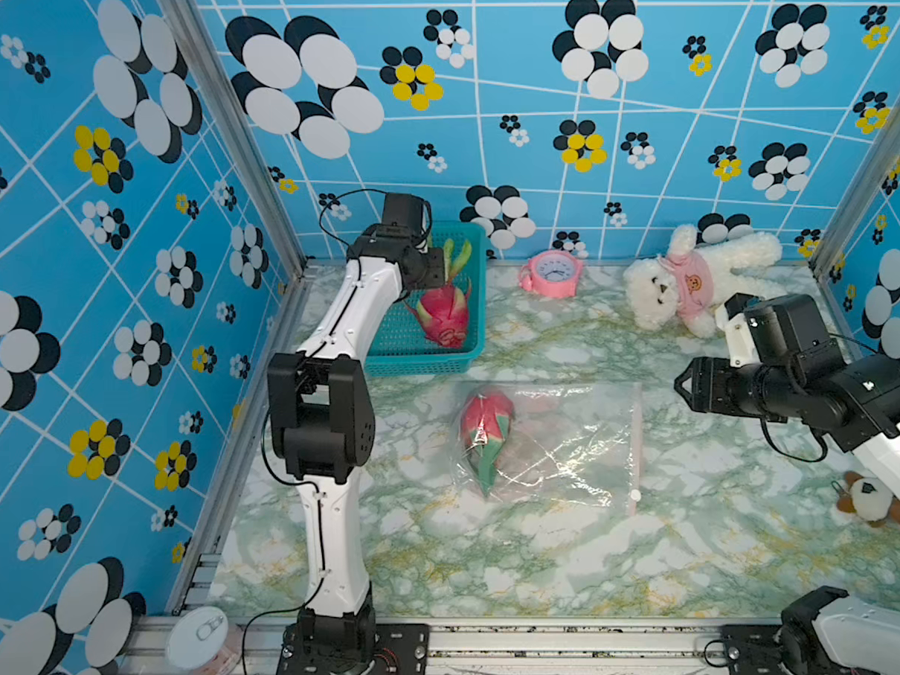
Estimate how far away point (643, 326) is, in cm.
110.8
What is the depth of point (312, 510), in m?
0.599
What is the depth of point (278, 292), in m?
1.206
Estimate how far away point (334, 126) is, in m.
1.012
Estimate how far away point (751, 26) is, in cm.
88.2
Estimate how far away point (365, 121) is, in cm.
101.0
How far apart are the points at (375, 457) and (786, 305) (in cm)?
70.1
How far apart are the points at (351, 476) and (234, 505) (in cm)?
45.7
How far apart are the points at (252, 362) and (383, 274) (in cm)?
57.6
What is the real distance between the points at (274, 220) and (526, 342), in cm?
58.4
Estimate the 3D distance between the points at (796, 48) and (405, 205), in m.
0.696
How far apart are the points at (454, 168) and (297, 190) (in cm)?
33.0
